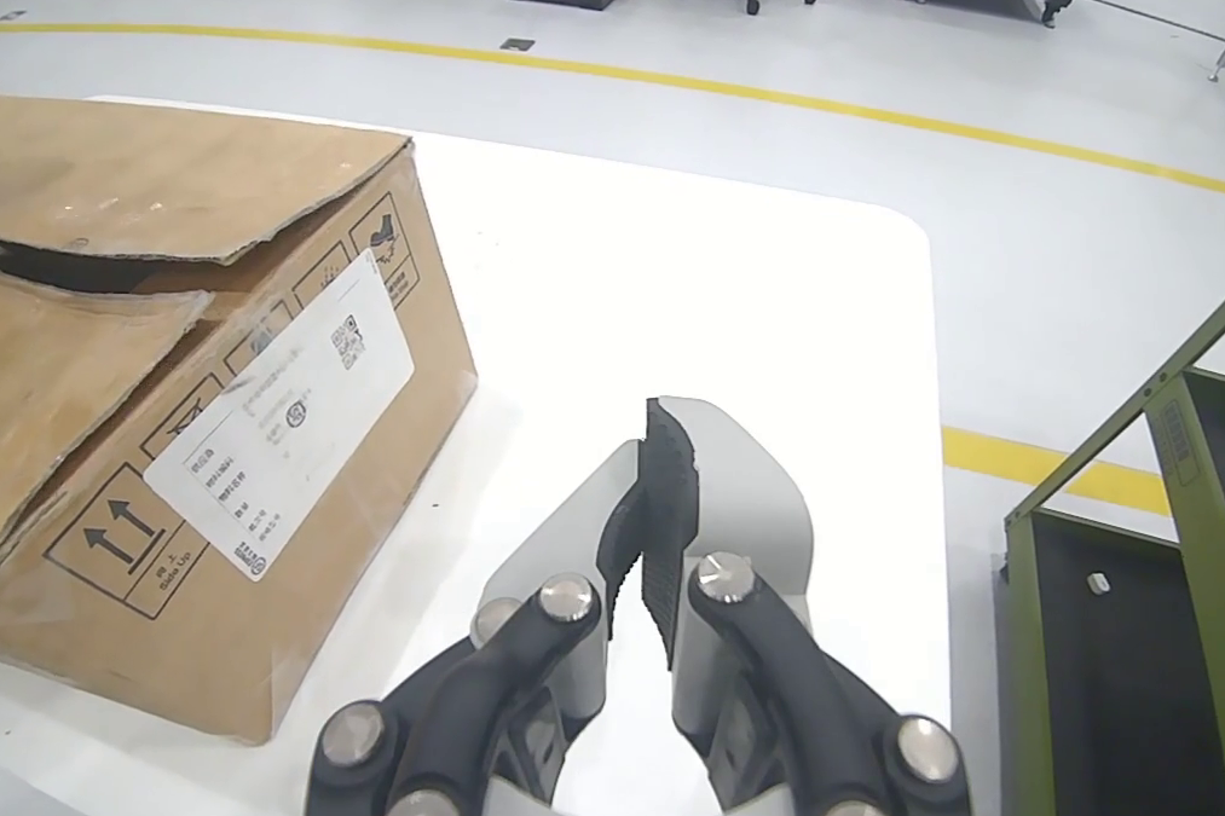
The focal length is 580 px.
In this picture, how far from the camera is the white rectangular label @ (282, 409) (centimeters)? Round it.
Roughly 23 centimeters
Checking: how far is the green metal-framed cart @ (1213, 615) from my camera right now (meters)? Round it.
Roughly 0.49 meters
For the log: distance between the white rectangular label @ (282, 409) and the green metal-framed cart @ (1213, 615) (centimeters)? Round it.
Roughly 73 centimeters
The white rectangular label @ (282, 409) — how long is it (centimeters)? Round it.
Roughly 13 centimeters
